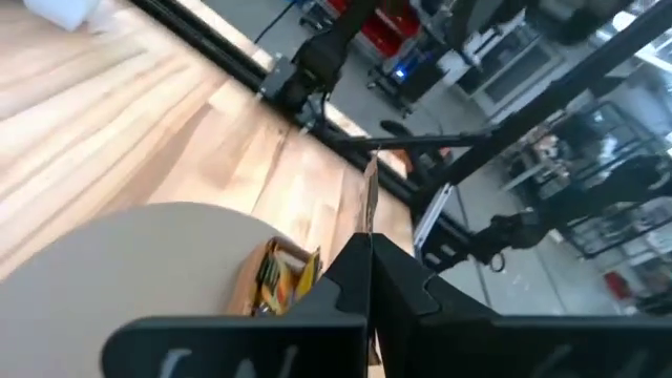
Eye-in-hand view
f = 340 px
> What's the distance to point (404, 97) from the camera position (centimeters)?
417.6cm or so.
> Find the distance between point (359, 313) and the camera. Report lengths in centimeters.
Looks like 6.1cm.
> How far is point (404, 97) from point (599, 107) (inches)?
Straight line: 114.1in.
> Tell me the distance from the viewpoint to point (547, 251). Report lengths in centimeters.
Around 477.7cm.
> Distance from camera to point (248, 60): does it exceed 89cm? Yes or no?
no
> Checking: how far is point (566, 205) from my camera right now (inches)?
Around 29.0in.
